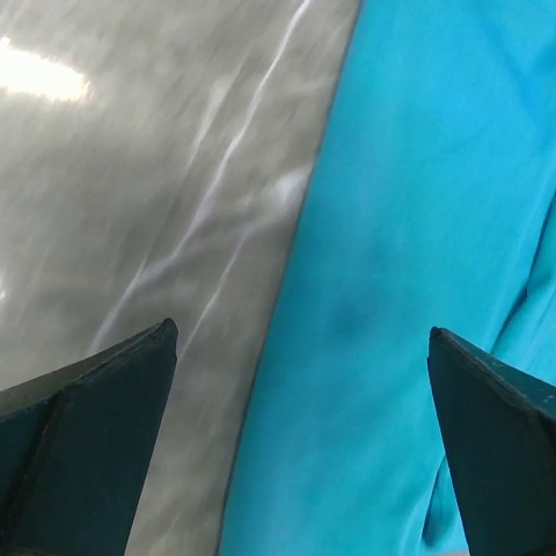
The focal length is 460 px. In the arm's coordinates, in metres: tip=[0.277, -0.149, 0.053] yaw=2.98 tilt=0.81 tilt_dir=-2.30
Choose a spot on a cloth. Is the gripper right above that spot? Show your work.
Cloth: pixel (497, 126)
Going straight down, the gripper lands at: (254, 303)
Offset right in the picture ≈ 0.121 m
Offset up in the picture ≈ 0.074 m
Picture right, in the arm's axes = (cos(yaw), sin(yaw)) = (cos(2.98), sin(2.98)) = (-0.987, 0.161)
Picture up, in the arm's axes = (-sin(yaw), cos(yaw)) = (-0.161, -0.987)
Move = offset right × picture right + offset up × picture up = 0.121 × (-0.987, 0.161) + 0.074 × (-0.161, -0.987) = (-0.131, -0.054) m
New position = tip + move = (0.277, -0.149) + (-0.131, -0.054) = (0.146, -0.203) m
Length of the move = √((-0.131)² + (-0.054)²) = 0.142 m
Lined up (within 0.02 m)? 0.142 ≥ 0.02, so no
